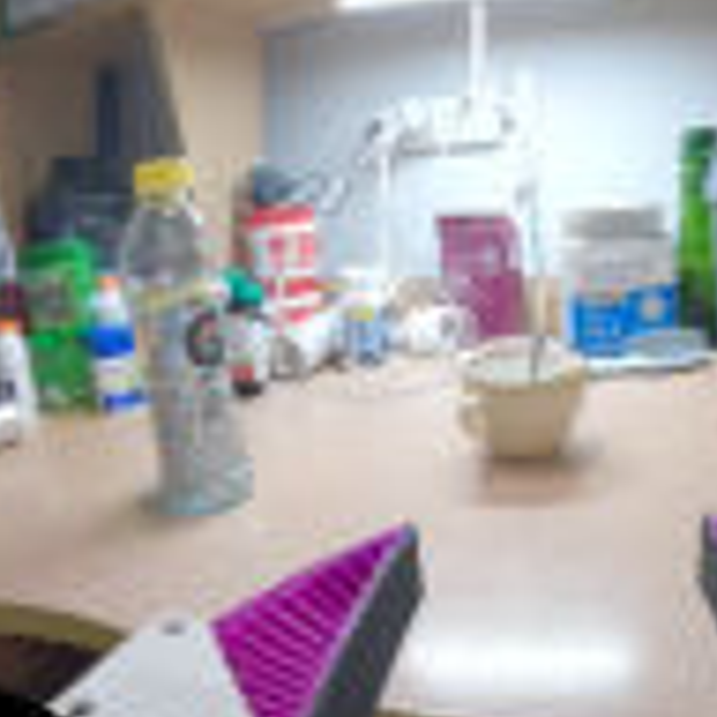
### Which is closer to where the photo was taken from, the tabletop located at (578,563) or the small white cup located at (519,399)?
tabletop

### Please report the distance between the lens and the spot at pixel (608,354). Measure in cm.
69.1

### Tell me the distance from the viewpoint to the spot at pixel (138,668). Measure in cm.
9.1

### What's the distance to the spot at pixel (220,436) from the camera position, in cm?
44.0

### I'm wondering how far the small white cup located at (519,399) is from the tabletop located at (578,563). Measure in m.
0.138

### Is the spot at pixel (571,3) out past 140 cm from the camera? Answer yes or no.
no

